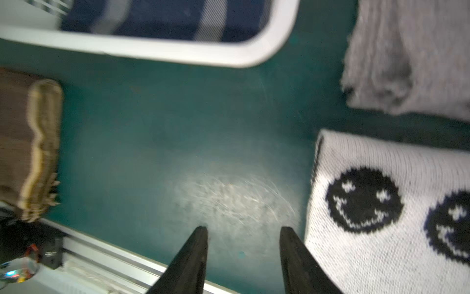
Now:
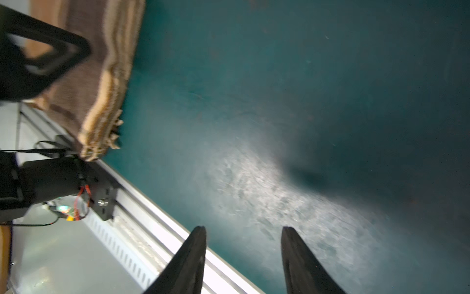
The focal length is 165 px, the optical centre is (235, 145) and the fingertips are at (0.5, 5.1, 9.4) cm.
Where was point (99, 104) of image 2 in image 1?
[34, 173]
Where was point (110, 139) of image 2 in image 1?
[49, 198]
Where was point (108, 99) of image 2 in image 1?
[41, 168]
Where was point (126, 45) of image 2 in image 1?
[52, 125]
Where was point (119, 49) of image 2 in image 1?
[45, 129]
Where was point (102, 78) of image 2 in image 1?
[33, 153]
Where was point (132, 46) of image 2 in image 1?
[57, 124]
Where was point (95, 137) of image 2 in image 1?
[34, 200]
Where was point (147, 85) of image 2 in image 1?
[75, 148]
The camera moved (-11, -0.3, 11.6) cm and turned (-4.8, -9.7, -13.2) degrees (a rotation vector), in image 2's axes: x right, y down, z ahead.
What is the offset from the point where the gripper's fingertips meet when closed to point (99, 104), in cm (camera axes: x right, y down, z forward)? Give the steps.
Match in image 1: (34, 173)
Lens distortion: small, but non-square pixels can throw off triangulation
Estimated depth ~ 22.9 cm
Right of the camera ~ -18.9 cm
Down from the camera ~ -5.4 cm
Offset = (right, down, depth) - fingertips = (-18.9, -5.4, 22.9) - (0.5, 5.1, 9.4) = (-19.4, -10.5, 13.5) cm
Is that point where the fingertips would close? no
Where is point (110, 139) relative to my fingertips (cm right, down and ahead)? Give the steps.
Match in image 1: (49, 198)
Lens distortion: small
Corrected for the turn = (49, 198) rotated by (4.8, 9.7, 13.2) degrees = (100, 143)
Shift in x = 100 - 110 = -10 px
Pixels from centre = 100 - 235 = -135 px
Depth = (focal length * move right - pixels from centre * move ahead) / shift = (165 * (-11) - (-135) * 11.6) / (-10) = (-1815 - (-1566)) / (-10) = -249 / (-10) = 24.9 cm
Right of the camera = (x - centre x) * depth / focal length = (110 - 235) * 24.9 / 165 = -18.9 cm
Down from the camera = (y - centre y) * depth / focal length = (139 - 145) * 24.9 / 165 = -0.9 cm
Offset = (right, down, depth) - fingertips = (-18.9, -0.9, 24.9) - (0.5, 5.1, 9.4) = (-19.4, -6.0, 15.5) cm
Is that point where the fingertips would close? no
